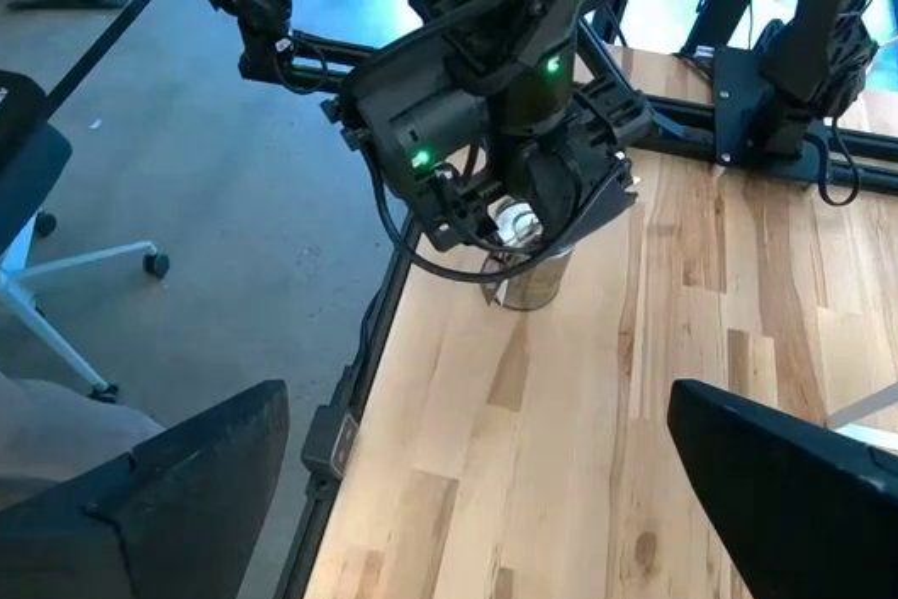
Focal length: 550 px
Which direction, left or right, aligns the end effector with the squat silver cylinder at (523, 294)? Right.
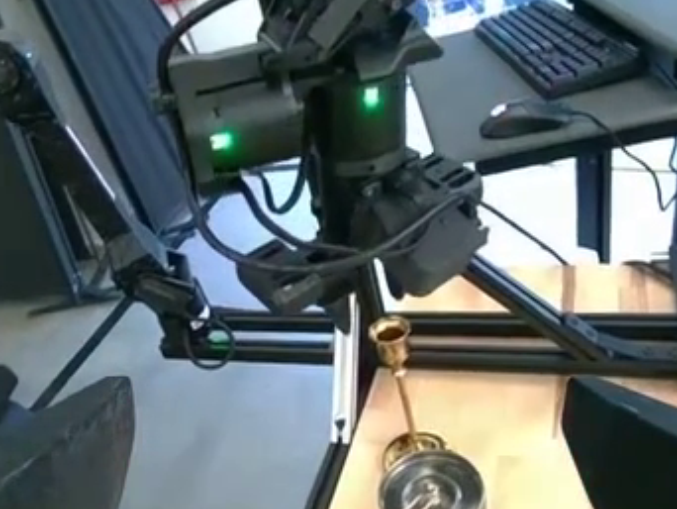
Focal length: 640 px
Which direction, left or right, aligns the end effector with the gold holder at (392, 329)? Right.
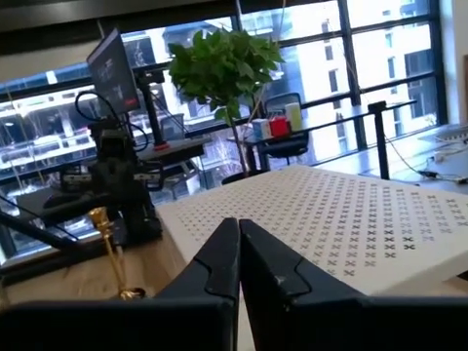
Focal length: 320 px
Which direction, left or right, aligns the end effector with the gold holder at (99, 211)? Left.
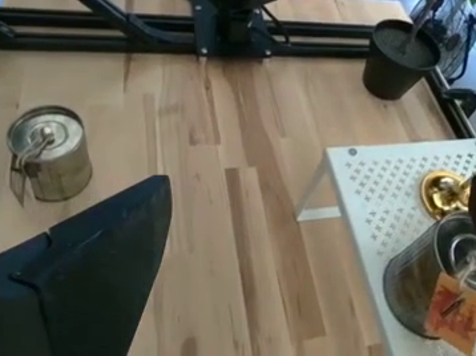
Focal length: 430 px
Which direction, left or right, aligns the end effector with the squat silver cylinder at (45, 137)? Left.
